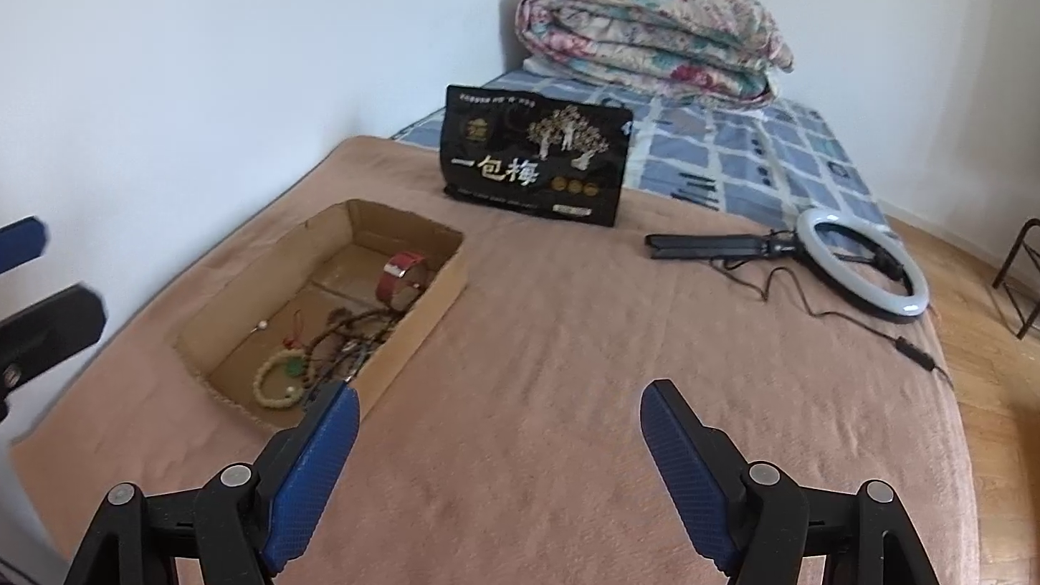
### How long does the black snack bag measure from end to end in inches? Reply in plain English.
Roughly 9.2 inches.

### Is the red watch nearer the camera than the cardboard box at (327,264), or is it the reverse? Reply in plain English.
The red watch sits closer.

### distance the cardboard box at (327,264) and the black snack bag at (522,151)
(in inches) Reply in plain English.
Somewhere around 10.7 inches.

